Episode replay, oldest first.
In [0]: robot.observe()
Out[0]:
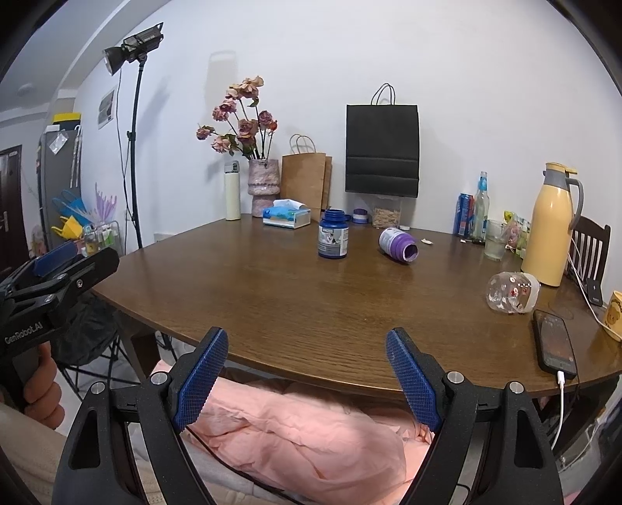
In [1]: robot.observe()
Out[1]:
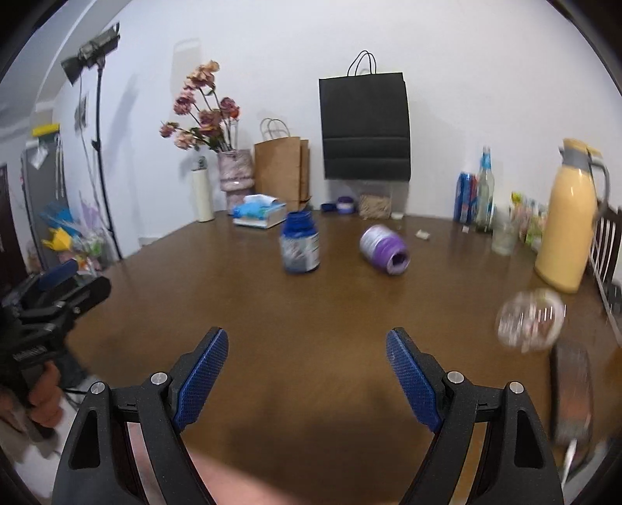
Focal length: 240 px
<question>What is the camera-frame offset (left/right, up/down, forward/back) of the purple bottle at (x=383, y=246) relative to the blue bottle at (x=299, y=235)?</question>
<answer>right by 14cm, then down by 2cm, then back by 1cm</answer>
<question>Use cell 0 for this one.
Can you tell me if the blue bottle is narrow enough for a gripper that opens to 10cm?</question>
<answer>yep</answer>
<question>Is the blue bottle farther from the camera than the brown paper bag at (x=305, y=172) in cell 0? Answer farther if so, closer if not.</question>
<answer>closer</answer>
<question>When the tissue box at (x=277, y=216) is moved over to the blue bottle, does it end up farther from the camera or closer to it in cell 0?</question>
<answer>closer</answer>
